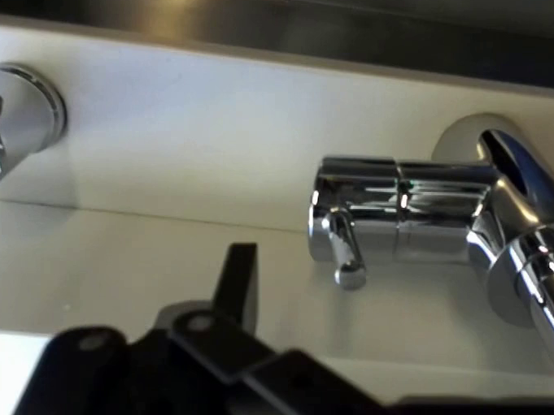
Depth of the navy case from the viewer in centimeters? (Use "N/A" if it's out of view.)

N/A

